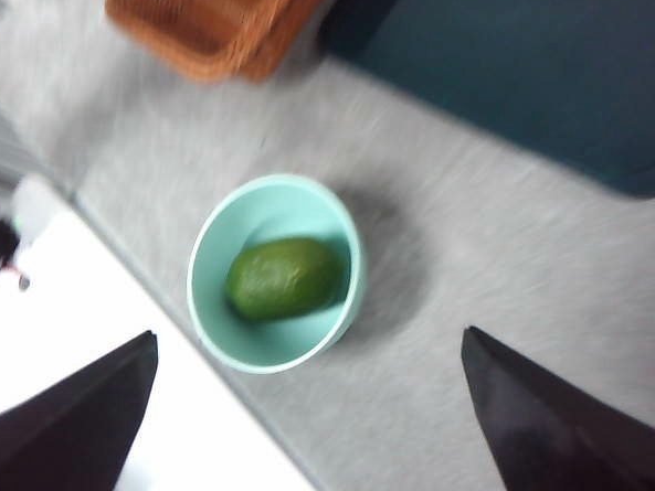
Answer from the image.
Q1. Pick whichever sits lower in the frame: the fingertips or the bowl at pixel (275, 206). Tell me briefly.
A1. In the frame, the fingertips appear lower than the bowl at pixel (275, 206).

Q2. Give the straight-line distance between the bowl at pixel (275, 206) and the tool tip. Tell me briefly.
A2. Something like 224 mm.

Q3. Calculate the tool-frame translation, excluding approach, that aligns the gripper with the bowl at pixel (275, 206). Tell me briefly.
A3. Shift 24 mm left and 40 mm down.

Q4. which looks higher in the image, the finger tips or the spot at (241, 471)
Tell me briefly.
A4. In the image, the finger tips appear higher than the spot at (241, 471).

